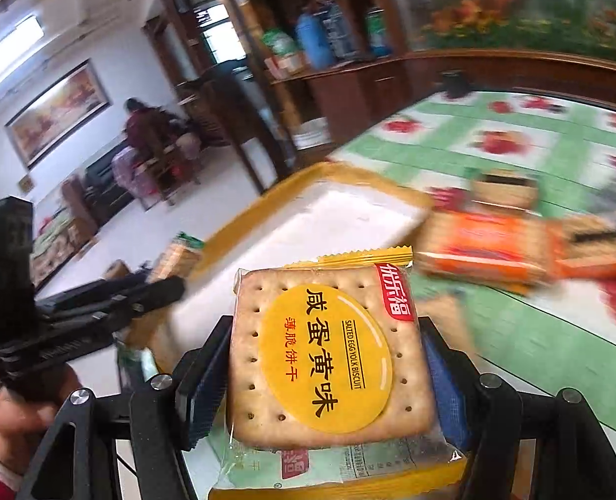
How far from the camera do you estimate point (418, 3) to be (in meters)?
1.000

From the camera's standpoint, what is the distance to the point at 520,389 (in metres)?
0.148

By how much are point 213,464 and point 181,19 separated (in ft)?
13.192

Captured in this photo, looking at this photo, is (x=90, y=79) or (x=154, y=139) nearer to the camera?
(x=154, y=139)

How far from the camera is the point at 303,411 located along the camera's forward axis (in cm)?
7.8

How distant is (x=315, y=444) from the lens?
73 mm

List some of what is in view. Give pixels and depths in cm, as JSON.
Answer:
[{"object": "salted egg yolk biscuit packet", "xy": [330, 360], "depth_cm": 9.0}]

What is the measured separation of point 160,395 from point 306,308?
0.055 meters

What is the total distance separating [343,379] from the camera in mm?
85

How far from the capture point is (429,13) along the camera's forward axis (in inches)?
39.36

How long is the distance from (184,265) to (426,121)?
47.2 centimetres

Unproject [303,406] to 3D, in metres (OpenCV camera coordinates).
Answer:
(-0.002, 0.045, 0.079)

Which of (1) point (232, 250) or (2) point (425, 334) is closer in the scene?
(2) point (425, 334)

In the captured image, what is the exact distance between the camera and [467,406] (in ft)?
0.204

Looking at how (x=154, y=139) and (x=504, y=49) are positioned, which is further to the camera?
(x=154, y=139)

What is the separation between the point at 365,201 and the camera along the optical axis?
359 millimetres

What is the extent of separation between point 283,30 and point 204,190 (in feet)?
5.571

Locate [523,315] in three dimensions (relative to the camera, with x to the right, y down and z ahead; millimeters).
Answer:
(161, 51, 183)
